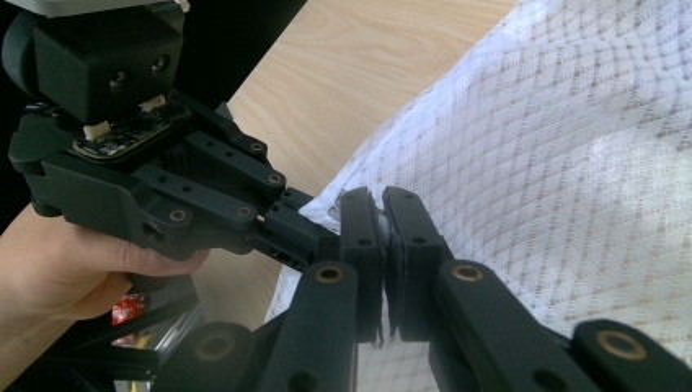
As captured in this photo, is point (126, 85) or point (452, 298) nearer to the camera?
point (452, 298)

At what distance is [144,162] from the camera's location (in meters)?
0.142

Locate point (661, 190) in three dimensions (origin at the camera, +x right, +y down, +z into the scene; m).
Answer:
(0.113, -0.002, 0.125)

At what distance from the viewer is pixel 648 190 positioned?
0.127 m

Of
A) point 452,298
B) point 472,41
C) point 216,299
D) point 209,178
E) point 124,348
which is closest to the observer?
point 452,298

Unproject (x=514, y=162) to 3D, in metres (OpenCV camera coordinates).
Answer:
(0.075, -0.015, 0.156)

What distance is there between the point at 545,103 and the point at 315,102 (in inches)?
7.51

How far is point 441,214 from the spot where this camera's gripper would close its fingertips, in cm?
6.0

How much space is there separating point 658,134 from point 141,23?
19.8 cm

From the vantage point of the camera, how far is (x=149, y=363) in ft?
4.311

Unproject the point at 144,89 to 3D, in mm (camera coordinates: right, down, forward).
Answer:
(-81, -43, 142)

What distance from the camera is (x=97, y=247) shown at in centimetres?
14.2

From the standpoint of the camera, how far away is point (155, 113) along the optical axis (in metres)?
0.152

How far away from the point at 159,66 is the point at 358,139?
0.139 metres

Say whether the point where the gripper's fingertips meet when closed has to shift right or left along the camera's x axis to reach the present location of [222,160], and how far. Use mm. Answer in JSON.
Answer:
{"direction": "left", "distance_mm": 62}

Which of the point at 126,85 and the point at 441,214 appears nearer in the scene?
the point at 126,85

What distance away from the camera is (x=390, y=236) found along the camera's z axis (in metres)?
0.086

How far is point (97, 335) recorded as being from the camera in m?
1.239

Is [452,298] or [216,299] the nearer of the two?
[452,298]

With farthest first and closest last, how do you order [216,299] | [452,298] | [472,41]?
[216,299] > [472,41] > [452,298]

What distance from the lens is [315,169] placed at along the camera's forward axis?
265 mm

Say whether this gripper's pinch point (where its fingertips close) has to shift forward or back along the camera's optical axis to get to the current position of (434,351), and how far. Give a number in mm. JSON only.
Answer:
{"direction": "back", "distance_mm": 39}

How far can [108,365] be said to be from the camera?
121.0 cm

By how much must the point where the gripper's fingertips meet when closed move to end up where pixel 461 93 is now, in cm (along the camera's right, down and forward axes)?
(4.2, -5.1, 4.3)

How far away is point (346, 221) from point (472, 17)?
0.212 meters

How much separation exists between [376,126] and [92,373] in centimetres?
142.6

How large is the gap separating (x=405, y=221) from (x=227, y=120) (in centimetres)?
12.0
